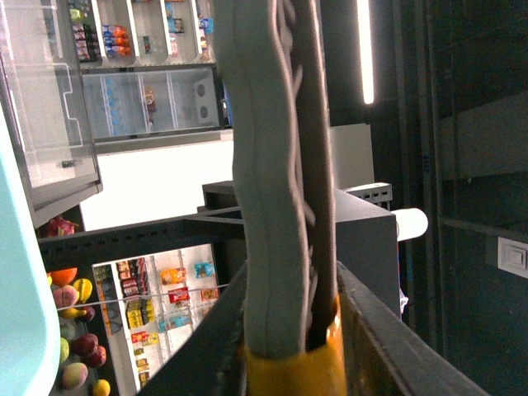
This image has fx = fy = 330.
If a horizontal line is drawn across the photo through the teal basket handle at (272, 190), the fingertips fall below it.
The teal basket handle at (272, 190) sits 4.5 cm from the gripper's fingertips.
